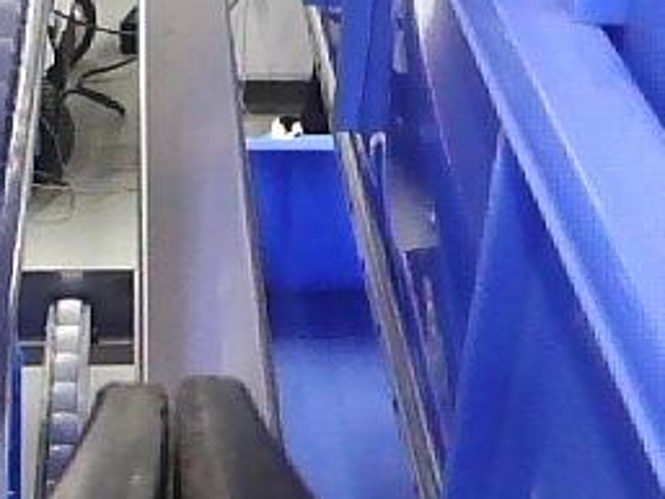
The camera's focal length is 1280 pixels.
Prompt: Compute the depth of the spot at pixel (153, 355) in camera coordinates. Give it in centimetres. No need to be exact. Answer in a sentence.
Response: In this image, the depth of the spot at pixel (153, 355) is roughly 36 cm.

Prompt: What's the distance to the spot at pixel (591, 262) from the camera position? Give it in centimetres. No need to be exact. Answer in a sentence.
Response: Relative to the camera, the spot at pixel (591, 262) sits at a depth of 19 cm.

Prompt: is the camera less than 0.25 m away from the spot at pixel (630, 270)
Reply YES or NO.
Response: YES

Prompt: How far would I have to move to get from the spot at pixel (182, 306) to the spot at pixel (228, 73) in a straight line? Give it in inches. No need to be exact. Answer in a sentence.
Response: The segment joining the spot at pixel (182, 306) and the spot at pixel (228, 73) has a length of 6 in.

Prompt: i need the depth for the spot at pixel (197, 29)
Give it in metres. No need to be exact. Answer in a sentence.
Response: The spot at pixel (197, 29) lies at roughly 0.52 m from the camera.

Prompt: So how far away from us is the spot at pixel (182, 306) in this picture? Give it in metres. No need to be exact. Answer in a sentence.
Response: Relative to the camera, the spot at pixel (182, 306) sits at a depth of 0.38 m.

